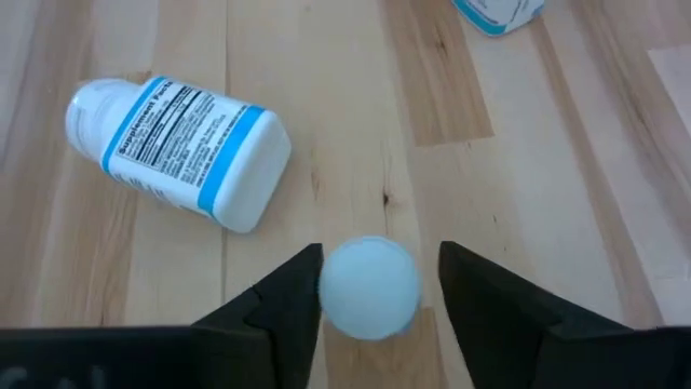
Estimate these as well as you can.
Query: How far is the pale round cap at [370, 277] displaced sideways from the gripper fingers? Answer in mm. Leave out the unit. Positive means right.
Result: -4
